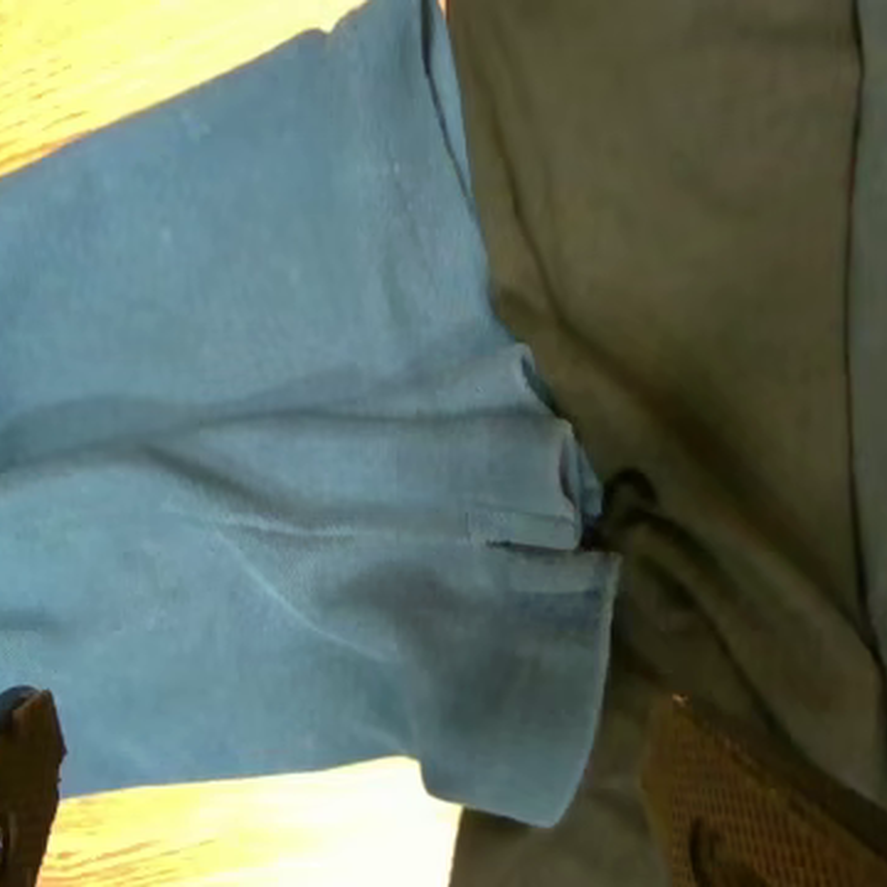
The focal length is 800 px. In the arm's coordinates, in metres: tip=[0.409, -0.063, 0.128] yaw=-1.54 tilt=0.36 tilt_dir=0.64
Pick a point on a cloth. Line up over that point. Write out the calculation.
Cloth: at (141, 459)
Where the gripper would land: (450, 508)
Offset right in the picture: about -0.092 m
Offset up in the picture: about 0.010 m
Picture right, in the arm's axes = (cos(yaw), sin(yaw)) = (cos(-1.54), sin(-1.54)) = (0.031, -1.000)
Picture up, in the arm's axes = (-sin(yaw), cos(yaw)) = (1.000, 0.031)
Move = offset right * picture right + offset up * picture up = -0.092 * (0.031, -1.000) + 0.010 * (1.000, 0.031) = (0.007, 0.092) m
Target = tip + move = (0.409, -0.063) + (0.007, 0.092) = (0.416, 0.029) m
Length of the move = sqrt(0.007^2 + 0.092^2) = 0.092 m
Lined up before moving (within 0.02 m)? 0.092 >= 0.02, so no
